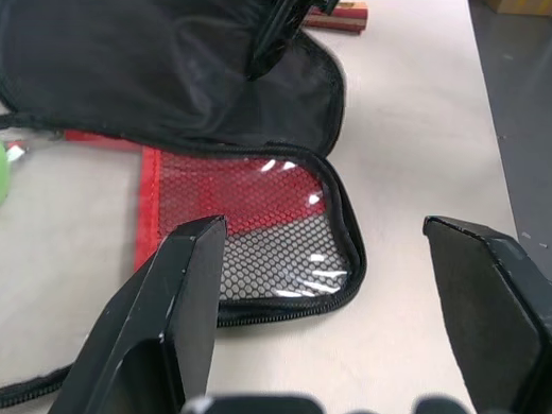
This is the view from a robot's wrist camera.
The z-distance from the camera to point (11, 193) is 10.4in.
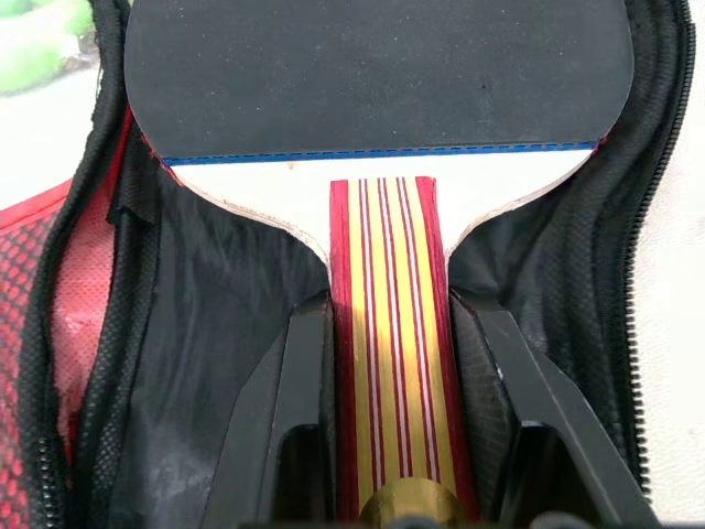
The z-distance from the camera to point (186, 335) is 4.6in.
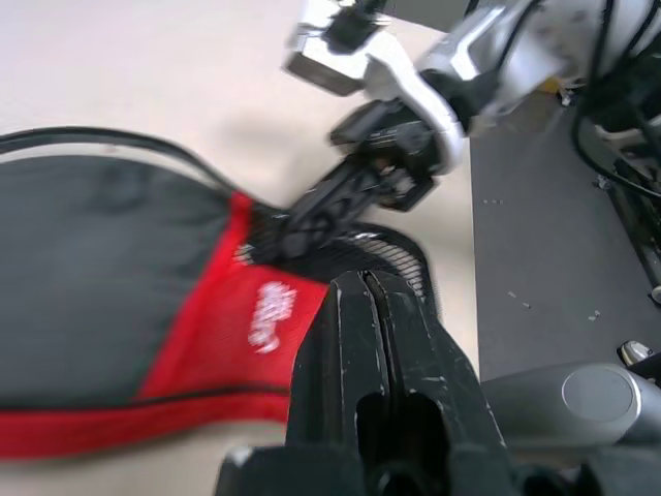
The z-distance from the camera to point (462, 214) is 12.2in.
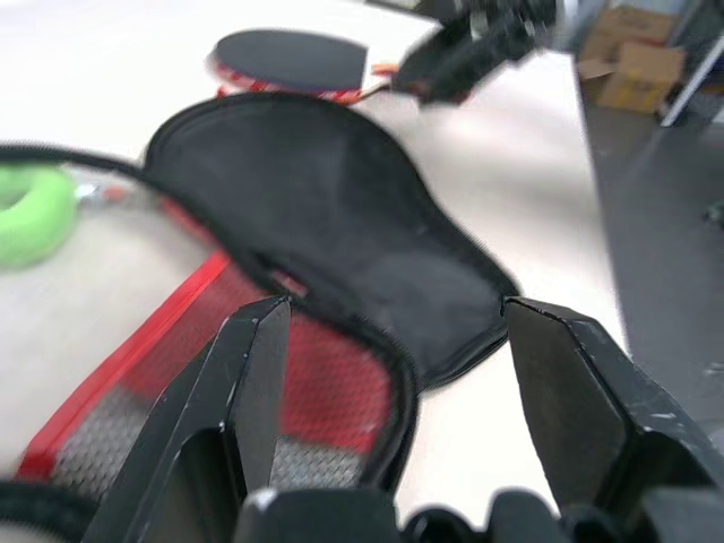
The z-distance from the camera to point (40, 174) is 9.4in.
